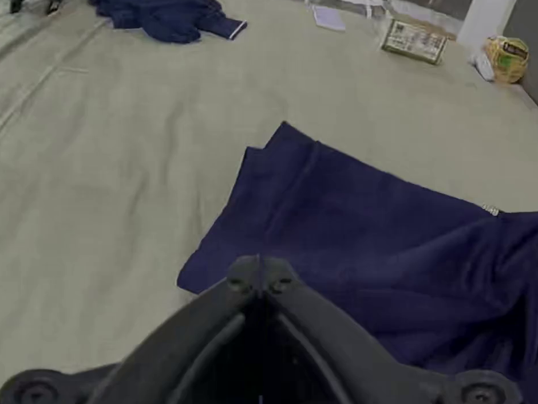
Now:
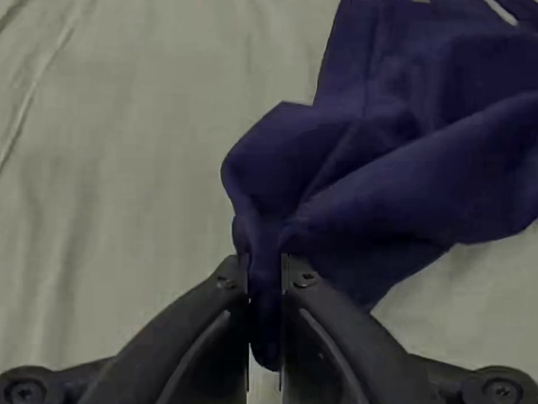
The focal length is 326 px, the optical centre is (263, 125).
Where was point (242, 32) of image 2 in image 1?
[147, 166]
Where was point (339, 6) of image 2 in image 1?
[260, 146]
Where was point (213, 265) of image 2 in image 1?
hidden
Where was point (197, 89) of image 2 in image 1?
[80, 227]
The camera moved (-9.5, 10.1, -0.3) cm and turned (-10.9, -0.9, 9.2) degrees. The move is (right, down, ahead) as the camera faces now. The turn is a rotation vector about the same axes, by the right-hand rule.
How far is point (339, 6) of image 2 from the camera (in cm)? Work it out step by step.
Match in image 1: (260, 146)
Lens distortion: too large to triangulate
Depth ~ 38.7 cm
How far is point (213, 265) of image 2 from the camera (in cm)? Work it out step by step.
Match in image 1: hidden, so can't triangulate
Depth ~ 18.9 cm
